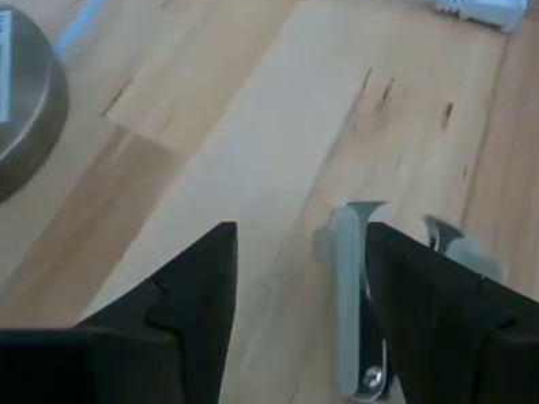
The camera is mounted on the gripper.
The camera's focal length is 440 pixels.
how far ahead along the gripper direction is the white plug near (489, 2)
12.1 cm.

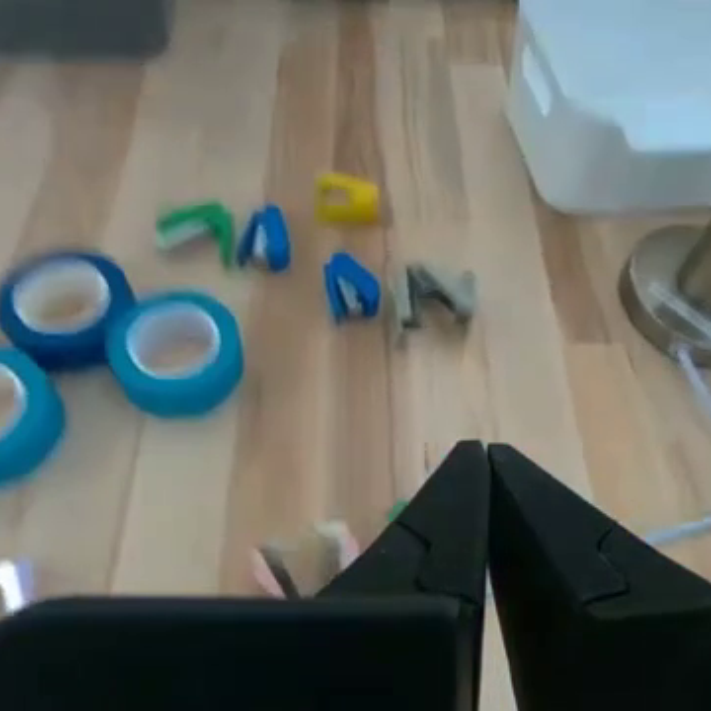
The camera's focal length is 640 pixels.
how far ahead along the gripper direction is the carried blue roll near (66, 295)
21.5 cm.

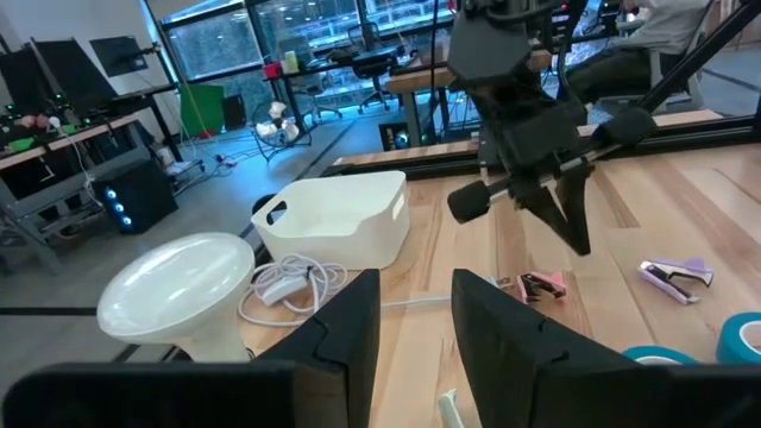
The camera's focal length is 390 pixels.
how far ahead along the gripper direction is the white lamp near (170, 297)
9.2 cm.

